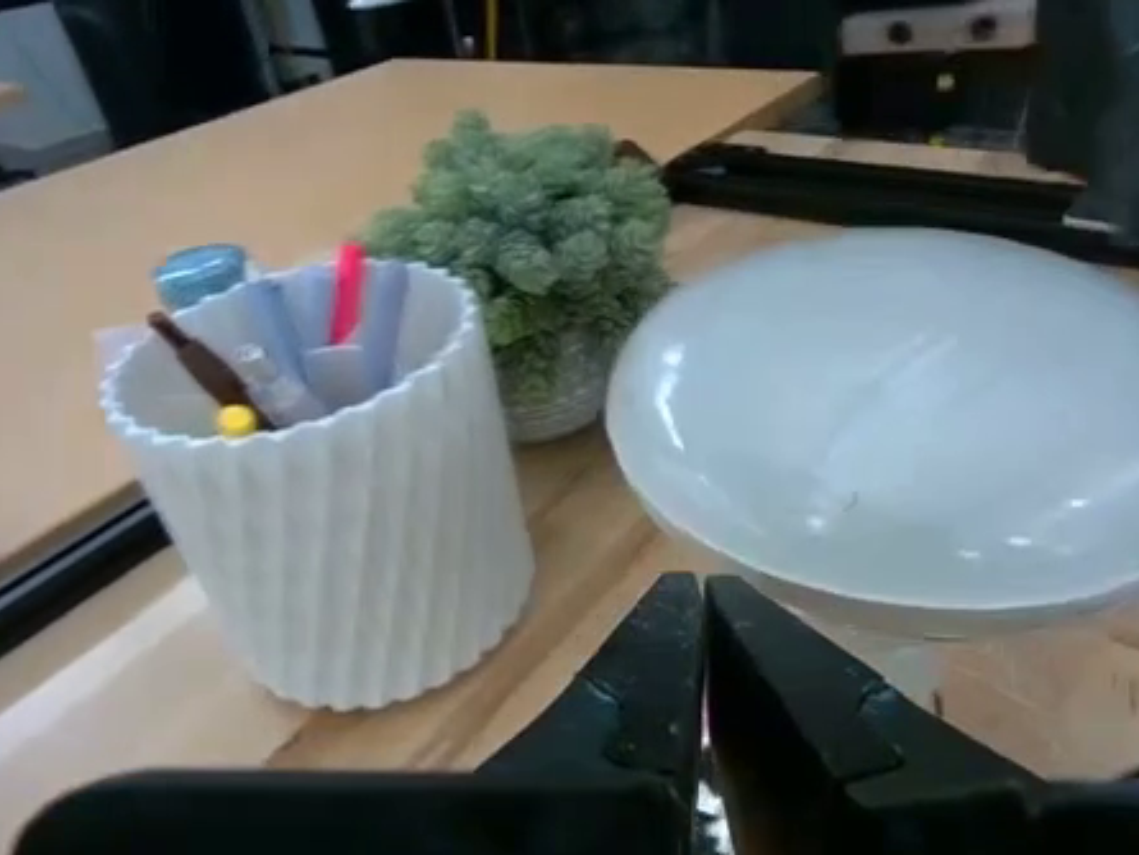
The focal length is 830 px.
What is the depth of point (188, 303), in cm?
54.5
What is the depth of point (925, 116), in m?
0.22
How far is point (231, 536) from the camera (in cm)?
23.6
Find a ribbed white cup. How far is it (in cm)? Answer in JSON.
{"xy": [344, 520], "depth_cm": 23.7}
